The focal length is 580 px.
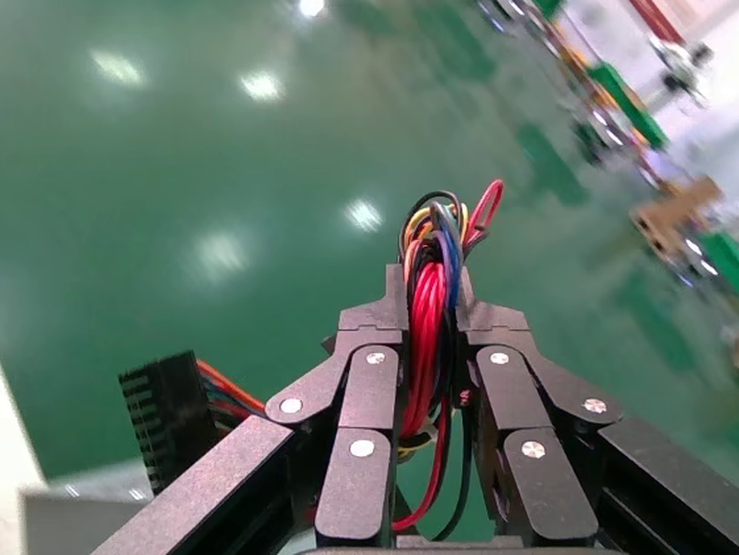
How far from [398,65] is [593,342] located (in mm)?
2206

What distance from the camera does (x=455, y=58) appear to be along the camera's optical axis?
4649 mm

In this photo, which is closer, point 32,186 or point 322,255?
point 32,186

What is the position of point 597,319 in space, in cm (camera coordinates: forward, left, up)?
(368.2, -148.3, -27.4)

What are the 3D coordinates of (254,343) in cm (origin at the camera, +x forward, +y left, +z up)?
(187.7, 37.0, -21.3)

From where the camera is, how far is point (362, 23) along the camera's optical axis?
3838 millimetres

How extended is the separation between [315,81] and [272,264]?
134.5 centimetres

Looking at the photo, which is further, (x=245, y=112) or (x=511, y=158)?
(x=511, y=158)

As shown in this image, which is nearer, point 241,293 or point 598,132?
point 241,293

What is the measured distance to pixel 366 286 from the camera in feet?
7.88

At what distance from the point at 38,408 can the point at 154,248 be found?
61.1 cm

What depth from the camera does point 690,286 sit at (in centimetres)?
547.0

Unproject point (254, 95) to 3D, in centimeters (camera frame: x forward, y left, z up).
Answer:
(260.2, 51.4, 81.9)

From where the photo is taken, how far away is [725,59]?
554.0cm

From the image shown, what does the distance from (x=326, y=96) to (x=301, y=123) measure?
36.4cm

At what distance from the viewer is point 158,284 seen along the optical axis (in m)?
1.76

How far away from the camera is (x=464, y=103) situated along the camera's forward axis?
13.987 ft

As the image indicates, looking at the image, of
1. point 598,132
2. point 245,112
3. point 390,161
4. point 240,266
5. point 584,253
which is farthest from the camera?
point 598,132

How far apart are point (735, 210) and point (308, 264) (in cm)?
520.0

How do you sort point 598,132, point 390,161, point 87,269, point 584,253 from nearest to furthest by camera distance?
point 87,269 → point 390,161 → point 584,253 → point 598,132

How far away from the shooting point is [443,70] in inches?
171.90

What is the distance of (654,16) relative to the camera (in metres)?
5.82

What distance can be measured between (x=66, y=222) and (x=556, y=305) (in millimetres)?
2689
